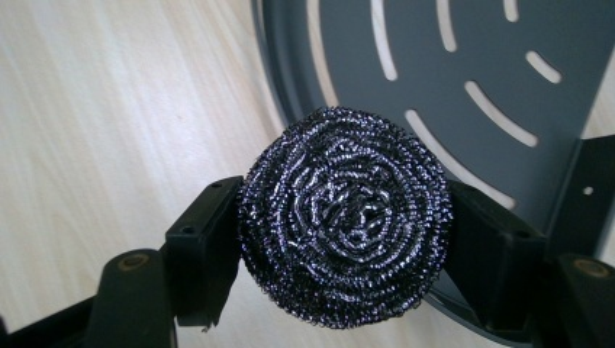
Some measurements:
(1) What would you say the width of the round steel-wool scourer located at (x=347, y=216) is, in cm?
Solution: Just about 4.9 cm.
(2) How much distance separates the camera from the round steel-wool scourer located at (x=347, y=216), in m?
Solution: Its depth is about 0.067 m.
